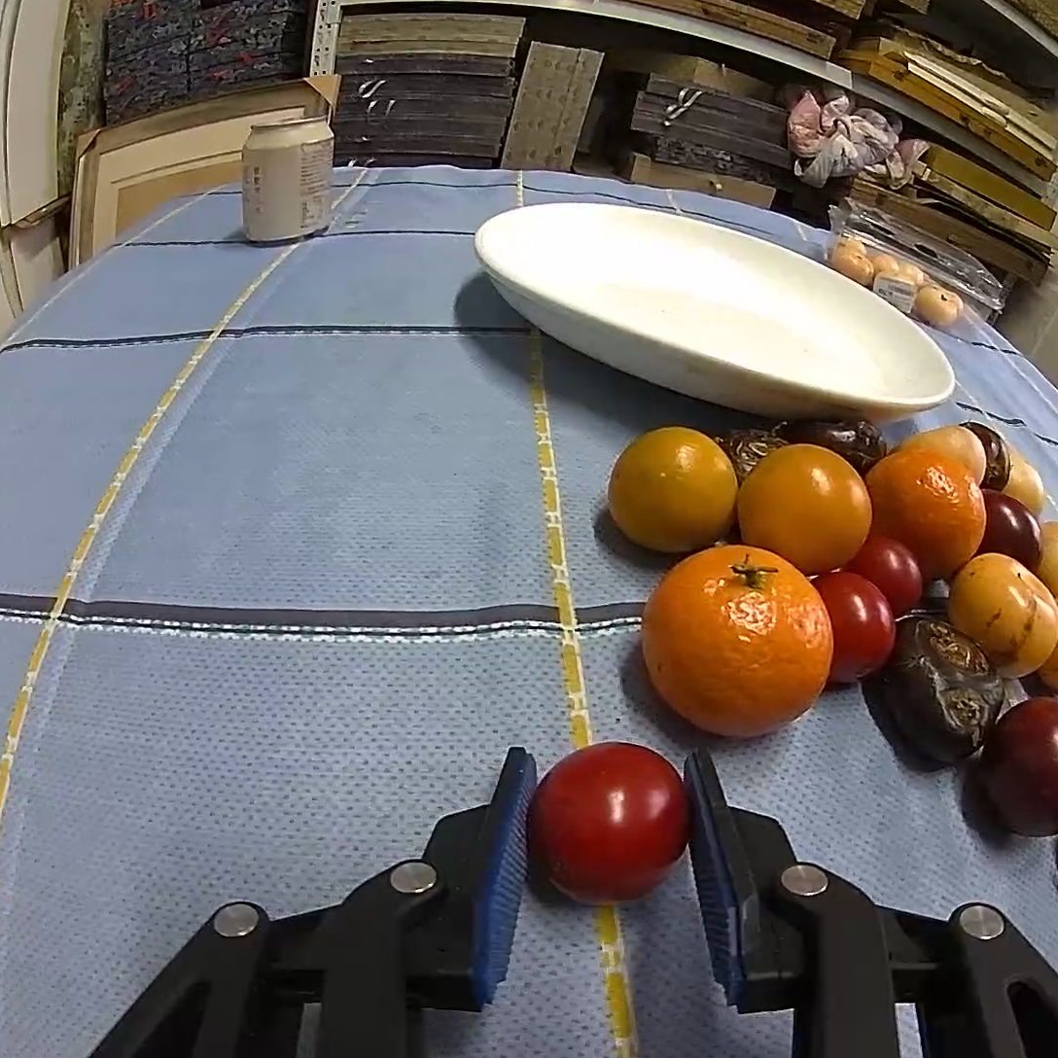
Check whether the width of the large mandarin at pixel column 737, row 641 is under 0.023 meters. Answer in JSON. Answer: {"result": false}
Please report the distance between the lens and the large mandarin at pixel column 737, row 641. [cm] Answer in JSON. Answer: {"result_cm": 12.5}
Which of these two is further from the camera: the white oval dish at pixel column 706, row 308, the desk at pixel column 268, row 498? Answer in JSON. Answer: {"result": "white oval dish"}
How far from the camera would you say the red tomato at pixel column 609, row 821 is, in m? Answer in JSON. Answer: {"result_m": 0.100}
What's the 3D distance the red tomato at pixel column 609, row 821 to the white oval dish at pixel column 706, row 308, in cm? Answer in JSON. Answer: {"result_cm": 30.1}
